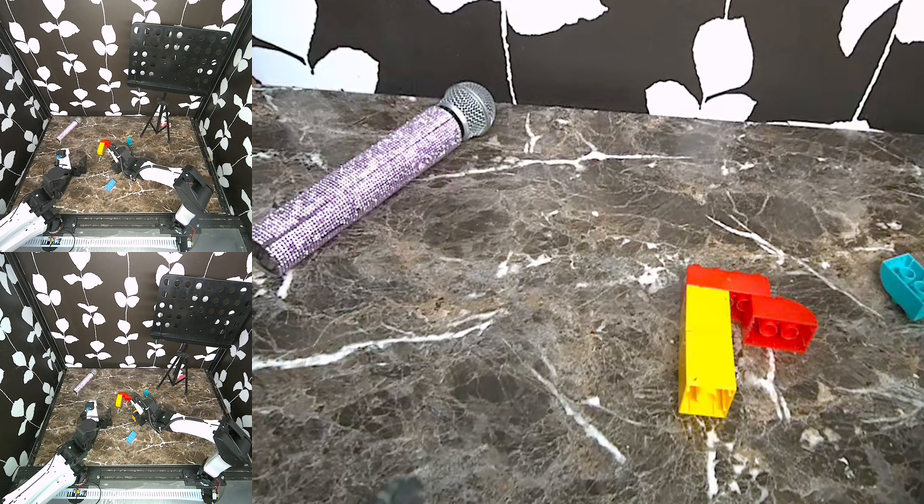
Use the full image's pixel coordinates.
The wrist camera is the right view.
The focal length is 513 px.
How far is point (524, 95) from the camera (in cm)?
60.3
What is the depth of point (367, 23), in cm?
53.6
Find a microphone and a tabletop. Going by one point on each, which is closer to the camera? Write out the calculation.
Microphone: pixel (357, 183), depth: about 39.6 cm
Tabletop: pixel (420, 398), depth: about 31.5 cm
Compare the depths: 31.5 < 39.6
Closer to the camera: tabletop
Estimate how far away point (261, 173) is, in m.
0.436
